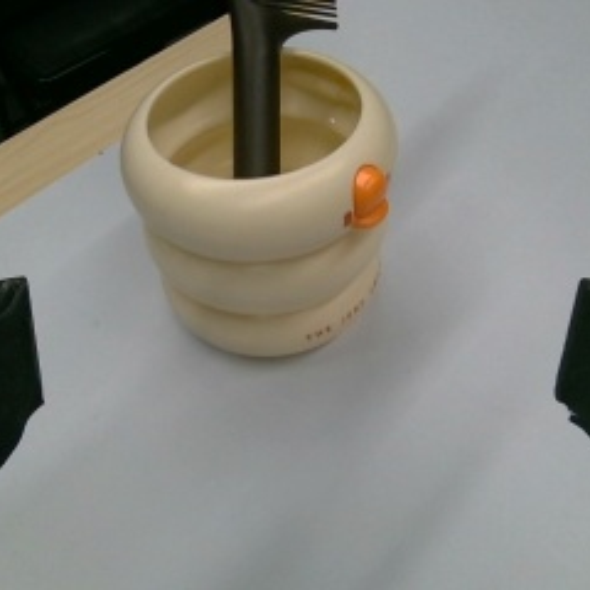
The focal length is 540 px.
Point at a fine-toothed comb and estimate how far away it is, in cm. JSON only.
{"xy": [254, 109], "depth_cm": 19.7}
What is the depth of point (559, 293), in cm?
24.9
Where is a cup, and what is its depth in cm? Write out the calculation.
Pixel: (266, 242)
Opposite edges: (133, 202), (387, 202)
Size in pixels = 387 - 133 = 254 px
Actual size: about 8.8 cm
Distance from the camera = focal length * actual size / size in pixels = 540 * 8.8 / 254 = 18.7 cm
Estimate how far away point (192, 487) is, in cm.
20.8
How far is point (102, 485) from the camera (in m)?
0.211
